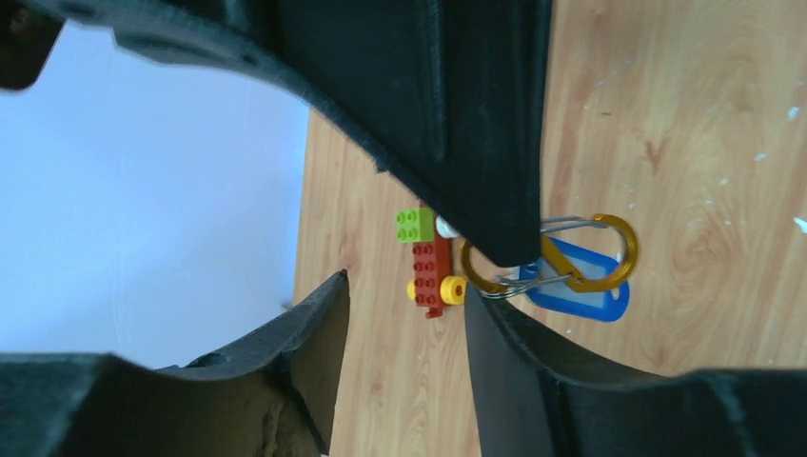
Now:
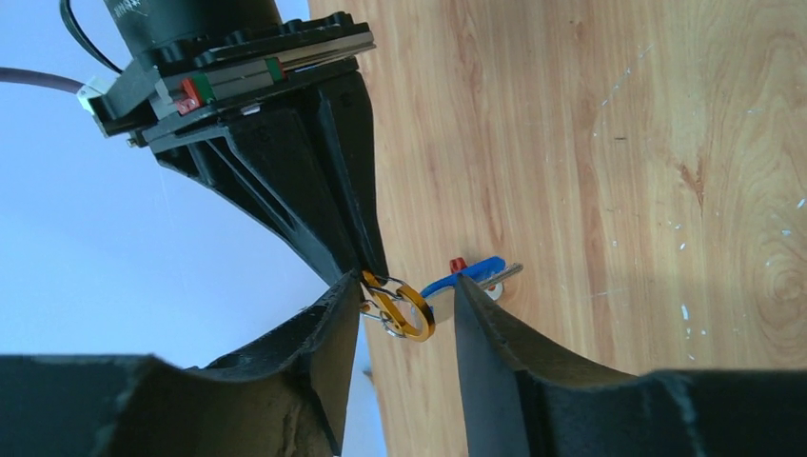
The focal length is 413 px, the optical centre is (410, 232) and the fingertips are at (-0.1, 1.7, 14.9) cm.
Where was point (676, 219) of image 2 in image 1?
[632, 184]
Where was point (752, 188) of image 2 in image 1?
[693, 167]
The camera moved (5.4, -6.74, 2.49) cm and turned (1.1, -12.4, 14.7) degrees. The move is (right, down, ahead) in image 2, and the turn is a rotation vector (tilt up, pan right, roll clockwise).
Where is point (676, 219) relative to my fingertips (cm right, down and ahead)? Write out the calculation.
Match in image 1: (632, 184)
Lens distortion: small
With the camera's turn undone = (632, 184) rotated by (-1.1, 12.4, -14.7) degrees = (739, 110)
Parallax in y = 110 - 219 = -109 px
Pixels from centre = 110 - 232 = -122 px
Depth = (focal length * move down - pixels from centre * move ahead) / parallax = (413 * (-6.74) - (-122) * 2.49) / (-109) = (-2783.62 - (-303.78)) / (-109) = -2479.84 / (-109) = 22.8 cm
Right of the camera = (x - centre x) * depth / focal length = (676 - 410) * 22.8 / 413 = 14.7 cm
Down from the camera = (y - centre y) * depth / focal length = (219 - 232) * 22.8 / 413 = -0.7 cm
From the fingertips = (right, down, depth) - fingertips = (14.7, -0.7, 22.8) - (-0.1, 1.7, 14.9) = (14.8, -2.4, 7.9) cm
Between the fingers? no
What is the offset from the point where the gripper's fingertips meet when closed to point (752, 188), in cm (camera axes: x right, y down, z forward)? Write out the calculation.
Match in image 1: (693, 167)
Lens distortion: small
With the camera's turn undone = (693, 167) rotated by (-1.1, 12.4, -14.7) degrees = (814, 67)
Parallax in y = 67 - 188 = -121 px
Pixels from centre = 67 - 232 = -165 px
Depth = (focal length * move down - pixels from centre * move ahead) / parallax = (413 * (-6.74) - (-165) * 2.49) / (-121) = (-2783.62 - (-410.85)) / (-121) = -2372.77 / (-121) = 19.6 cm
Right of the camera ≈ 16.5 cm
Down from the camera ≈ -2.1 cm
From the fingertips = (right, down, depth) - fingertips = (16.5, -2.1, 19.6) - (-0.1, 1.7, 14.9) = (16.6, -3.8, 4.7) cm
Between the fingers? no
